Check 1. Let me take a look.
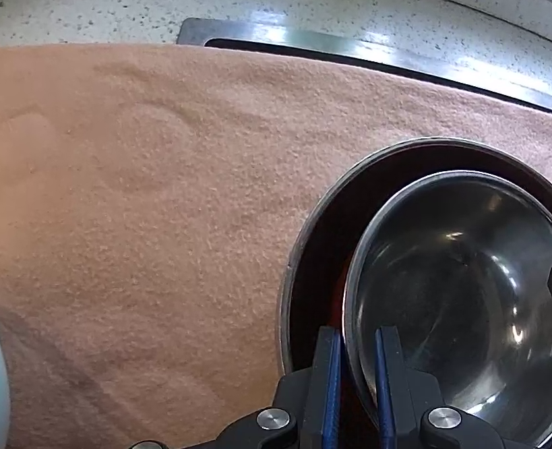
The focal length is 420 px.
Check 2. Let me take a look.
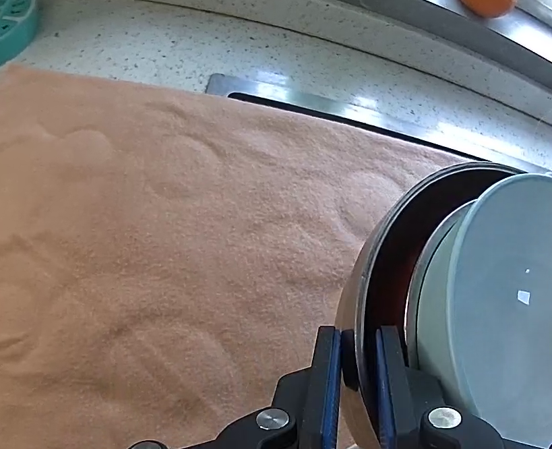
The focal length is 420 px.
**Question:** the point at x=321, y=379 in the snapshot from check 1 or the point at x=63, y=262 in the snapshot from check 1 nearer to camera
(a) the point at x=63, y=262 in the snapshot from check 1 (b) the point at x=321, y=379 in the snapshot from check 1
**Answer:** b

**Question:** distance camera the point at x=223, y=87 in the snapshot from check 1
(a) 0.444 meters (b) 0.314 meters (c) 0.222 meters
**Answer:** c

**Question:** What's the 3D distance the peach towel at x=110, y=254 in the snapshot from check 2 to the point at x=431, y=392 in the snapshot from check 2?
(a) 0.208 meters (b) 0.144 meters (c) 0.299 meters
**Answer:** a

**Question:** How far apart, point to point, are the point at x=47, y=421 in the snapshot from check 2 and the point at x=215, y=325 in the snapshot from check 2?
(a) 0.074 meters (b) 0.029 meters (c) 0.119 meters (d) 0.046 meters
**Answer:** c

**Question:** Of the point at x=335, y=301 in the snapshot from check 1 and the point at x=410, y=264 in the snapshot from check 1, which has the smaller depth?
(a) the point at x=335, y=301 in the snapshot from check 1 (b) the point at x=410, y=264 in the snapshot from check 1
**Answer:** a

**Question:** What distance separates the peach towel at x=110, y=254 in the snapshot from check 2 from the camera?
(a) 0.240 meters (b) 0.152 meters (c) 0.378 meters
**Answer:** a

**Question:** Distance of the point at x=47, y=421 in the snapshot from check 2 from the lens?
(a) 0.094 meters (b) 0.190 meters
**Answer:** b

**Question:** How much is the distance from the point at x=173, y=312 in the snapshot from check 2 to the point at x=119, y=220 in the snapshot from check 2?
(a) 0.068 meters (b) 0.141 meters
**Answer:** a

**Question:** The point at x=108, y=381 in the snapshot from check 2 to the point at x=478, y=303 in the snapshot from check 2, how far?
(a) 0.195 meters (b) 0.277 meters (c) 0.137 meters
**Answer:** a

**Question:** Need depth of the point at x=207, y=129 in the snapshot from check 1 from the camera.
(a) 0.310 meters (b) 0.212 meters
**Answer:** b

